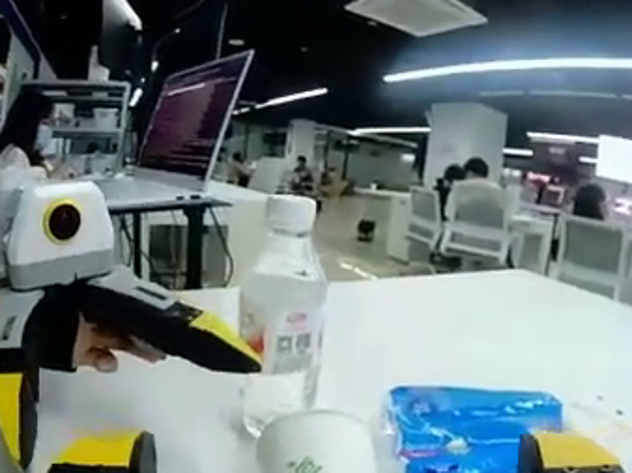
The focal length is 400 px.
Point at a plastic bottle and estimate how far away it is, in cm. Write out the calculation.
Position in the image: (283, 292)
Edges: (239, 312), (321, 319)
Apparent size = √((321 − 239)² + (319 − 312)²) = 82 px
Physical size ≈ 5.3 cm
Distance = focal length × physical size / apparent size = 400 × 5.3 / 82 = 25.9 cm
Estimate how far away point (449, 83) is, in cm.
472.2
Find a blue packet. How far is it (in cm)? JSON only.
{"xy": [449, 445], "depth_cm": 21.2}
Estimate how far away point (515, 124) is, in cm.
473.2
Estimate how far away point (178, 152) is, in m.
0.64
